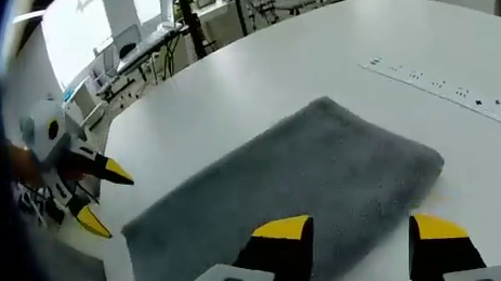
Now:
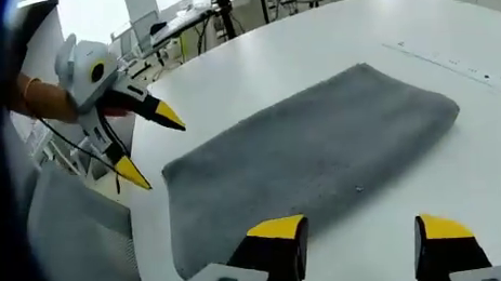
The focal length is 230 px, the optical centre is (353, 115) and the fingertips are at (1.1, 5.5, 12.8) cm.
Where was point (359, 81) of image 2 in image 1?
[320, 124]
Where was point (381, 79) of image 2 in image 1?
[346, 120]
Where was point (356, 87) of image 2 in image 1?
[316, 133]
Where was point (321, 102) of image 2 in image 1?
[276, 154]
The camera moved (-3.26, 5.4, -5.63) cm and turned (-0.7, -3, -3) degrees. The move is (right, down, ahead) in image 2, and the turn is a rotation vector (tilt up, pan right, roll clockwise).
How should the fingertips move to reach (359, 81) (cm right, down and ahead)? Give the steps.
Same point in image 1: (320, 124)
Lens distortion: small
Corrected for the turn = (320, 124) rotated by (0.7, 3, 3) degrees = (332, 120)
Parallax in y = 120 − 81 = 39 px
Pixels from centre = 120 − 115 = 5 px
Depth = (focal length × move down − pixels from centre × move ahead) ÷ parallax = (230 × 5.4 − 5 × (-5.63)) ÷ 39 = (1242 − (-28.15)) ÷ 39 = 1270.15 ÷ 39 = 32.6 cm
Right of the camera = (x − centre x) × depth ÷ focal length = (359 − 353) × 32.6 ÷ 230 = 0.9 cm
Down from the camera = (y − centre y) × depth ÷ focal length = (81 − 115) × 32.6 ÷ 230 = -4.8 cm
Offset = (right, down, depth) − fingertips = (0.9, -4.8, 32.6) − (1.1, 5.5, 12.8) = (-0.2, -10.3, 19.8) cm
Between the fingers? no
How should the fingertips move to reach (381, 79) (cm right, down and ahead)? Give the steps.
Same point in image 1: (346, 120)
Lens distortion: small
Corrected for the turn = (346, 120) rotated by (0.7, 3, 3) degrees = (358, 117)
Parallax in y = 117 − 79 = 38 px
Pixels from centre = 117 − 115 = 2 px
Depth = (focal length × move down − pixels from centre × move ahead) ÷ parallax = (230 × 5.4 − 2 × (-5.63)) ÷ 38 = (1242 − (-11.26)) ÷ 38 = 1253.26 ÷ 38 = 33.0 cm
Right of the camera = (x − centre x) × depth ÷ focal length = (381 − 353) × 33.0 ÷ 230 = 4.0 cm
Down from the camera = (y − centre y) × depth ÷ focal length = (79 − 115) × 33.0 ÷ 230 = -5.2 cm
Offset = (right, down, depth) − fingertips = (4.0, -5.2, 33.0) − (1.1, 5.5, 12.8) = (2.9, -10.7, 20.2) cm
Between the fingers? no
